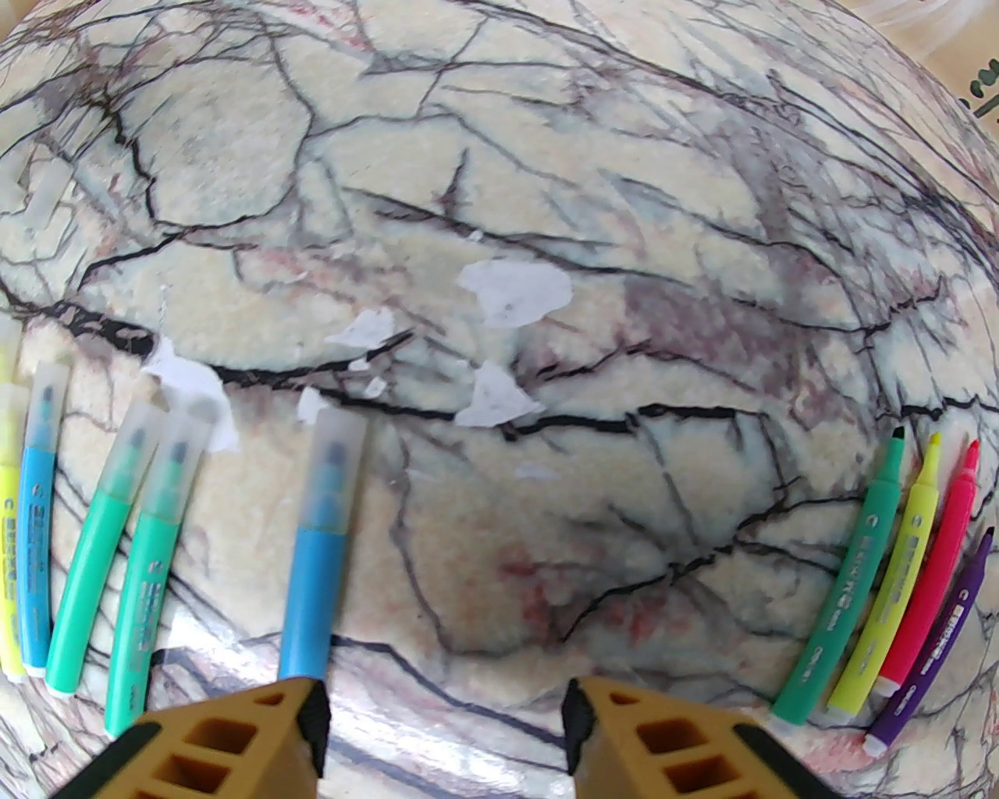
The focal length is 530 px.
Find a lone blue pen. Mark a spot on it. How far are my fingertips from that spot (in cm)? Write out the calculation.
Where the fingertips would meet: at (461, 664), depth ≈ 9.0 cm
Lone blue pen: at (314, 562), depth ≈ 14.4 cm
Forward = object depth - fingertip depth = 14.4 - 9.0 = 5.4 cm
Right of the fingertips ≈ -4.1 cm
Down from the fingertips ≈ -0.3 cm
Distance = √(forward² + right² + down²) = √(5.4² + (-4.1)² + (-0.3)²) = 6.8 cm
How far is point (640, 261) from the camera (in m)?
0.17
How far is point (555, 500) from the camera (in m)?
0.15
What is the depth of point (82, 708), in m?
0.14
